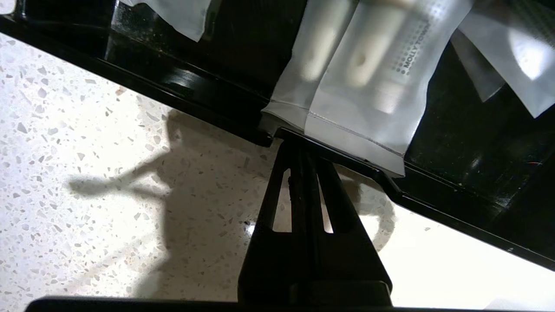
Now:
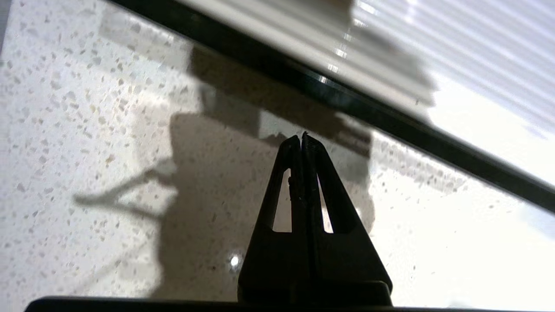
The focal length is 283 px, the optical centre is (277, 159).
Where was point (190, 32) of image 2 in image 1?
moved
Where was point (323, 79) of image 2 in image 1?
moved
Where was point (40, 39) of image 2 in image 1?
out of view
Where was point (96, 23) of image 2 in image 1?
out of view
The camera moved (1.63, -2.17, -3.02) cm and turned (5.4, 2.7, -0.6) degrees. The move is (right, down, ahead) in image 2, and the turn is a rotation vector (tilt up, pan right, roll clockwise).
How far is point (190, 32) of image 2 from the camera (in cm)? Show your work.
In image 1: it moved, so can't triangulate
Depth ≈ 8.6 cm
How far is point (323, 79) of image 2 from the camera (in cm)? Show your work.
In image 1: it moved, so can't triangulate
Depth ≈ 9.1 cm
